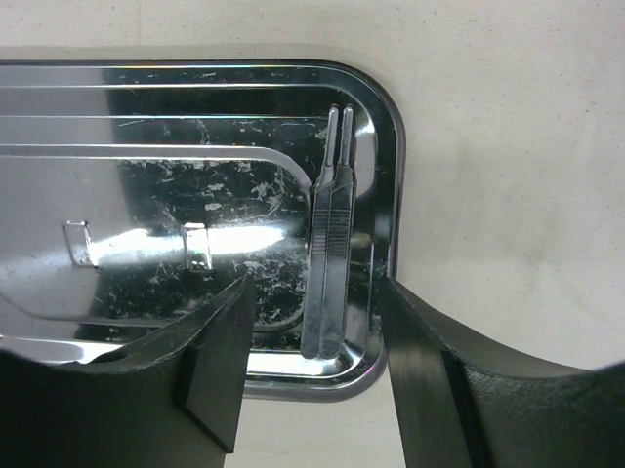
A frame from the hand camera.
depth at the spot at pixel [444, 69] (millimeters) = 151
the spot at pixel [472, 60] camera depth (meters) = 0.15
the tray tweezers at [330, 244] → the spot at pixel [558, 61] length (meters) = 0.12
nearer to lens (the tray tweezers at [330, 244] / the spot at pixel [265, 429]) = tray tweezers at [330, 244]
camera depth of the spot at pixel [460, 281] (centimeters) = 18
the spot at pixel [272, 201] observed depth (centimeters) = 17
